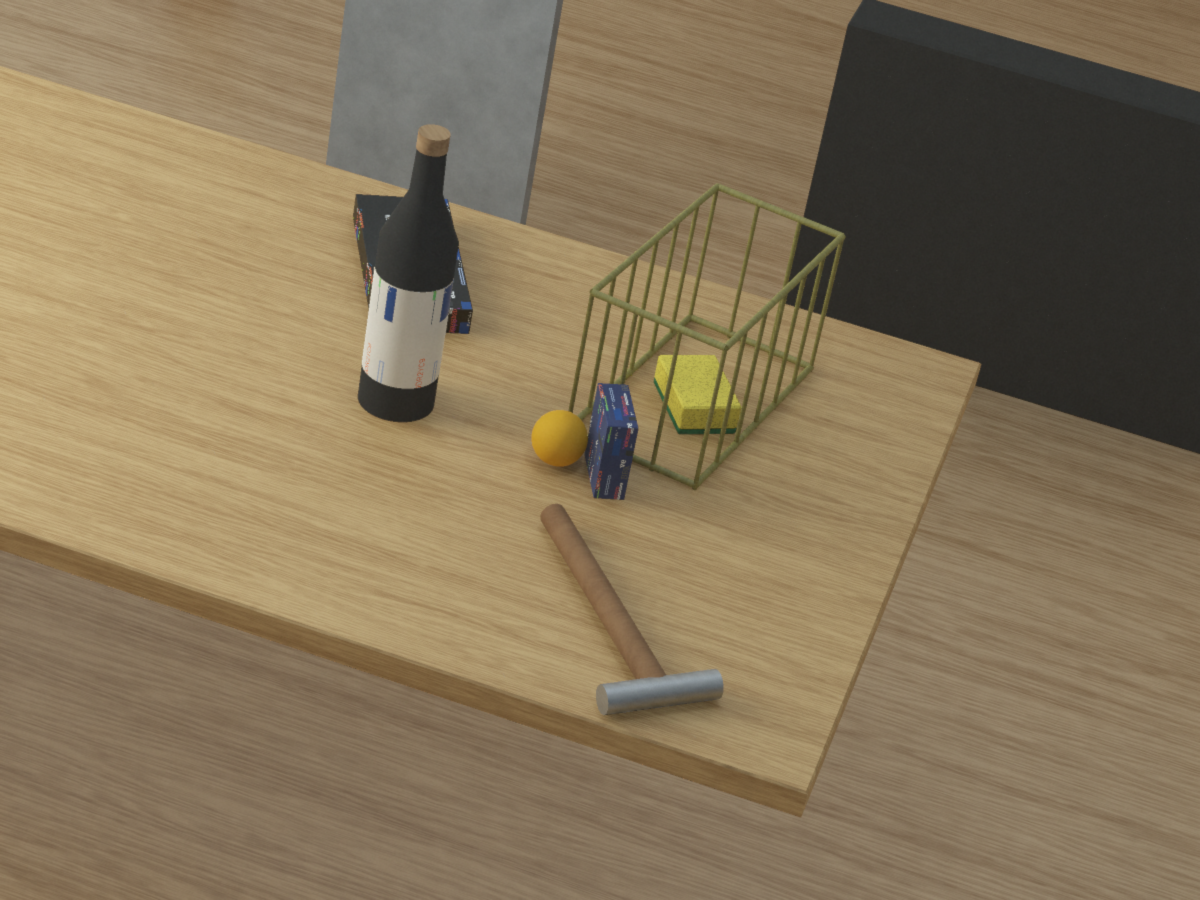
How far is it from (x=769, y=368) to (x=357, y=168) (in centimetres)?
158.3

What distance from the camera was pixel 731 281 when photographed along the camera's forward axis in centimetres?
443.4

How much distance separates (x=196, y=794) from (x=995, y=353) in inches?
60.38

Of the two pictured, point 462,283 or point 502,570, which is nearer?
point 502,570

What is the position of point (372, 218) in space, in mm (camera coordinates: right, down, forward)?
(-242, -246, 3021)

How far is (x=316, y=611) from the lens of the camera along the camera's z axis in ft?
8.227

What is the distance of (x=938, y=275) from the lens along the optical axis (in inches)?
165.98

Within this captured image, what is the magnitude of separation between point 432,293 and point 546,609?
1.108ft

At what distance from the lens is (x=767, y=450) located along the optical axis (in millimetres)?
2832

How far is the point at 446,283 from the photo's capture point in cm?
269.9

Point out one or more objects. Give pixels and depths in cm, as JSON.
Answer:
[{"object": "bottle", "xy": [411, 292], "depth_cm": 268.5}, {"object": "ball", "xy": [559, 438], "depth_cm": 271.5}]

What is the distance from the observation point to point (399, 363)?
8.958ft

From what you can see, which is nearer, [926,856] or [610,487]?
[610,487]

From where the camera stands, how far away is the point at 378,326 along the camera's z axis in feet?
8.925

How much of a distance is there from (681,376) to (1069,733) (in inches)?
40.67

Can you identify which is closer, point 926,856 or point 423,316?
point 423,316

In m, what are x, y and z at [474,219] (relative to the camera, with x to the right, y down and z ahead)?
(-0.137, -0.252, 3.114)

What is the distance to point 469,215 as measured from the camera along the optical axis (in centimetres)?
312.0
